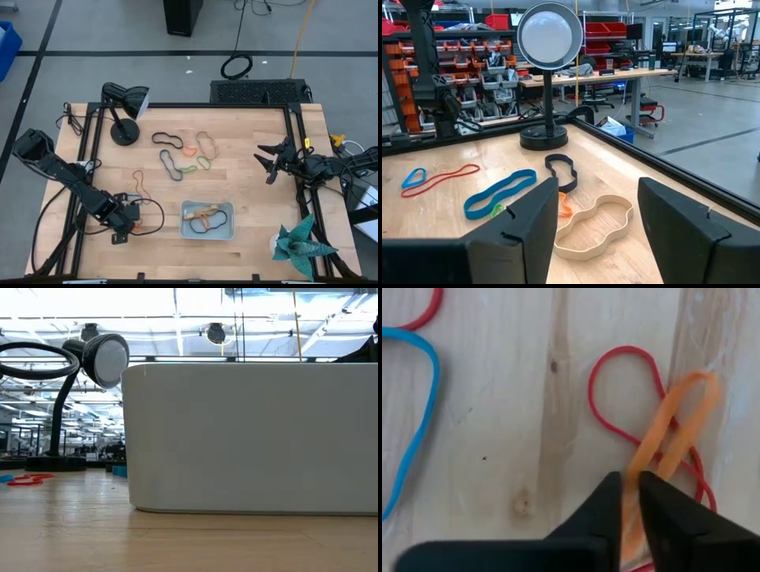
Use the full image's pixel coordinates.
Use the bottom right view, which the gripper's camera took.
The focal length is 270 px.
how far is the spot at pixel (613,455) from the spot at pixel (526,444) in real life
3.3 centimetres
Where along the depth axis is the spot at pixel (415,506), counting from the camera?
10.5 centimetres
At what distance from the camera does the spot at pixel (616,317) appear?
9.6 centimetres
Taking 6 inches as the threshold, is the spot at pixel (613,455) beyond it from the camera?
no
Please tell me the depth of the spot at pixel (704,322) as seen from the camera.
9.6 centimetres
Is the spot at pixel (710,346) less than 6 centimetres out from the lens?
no
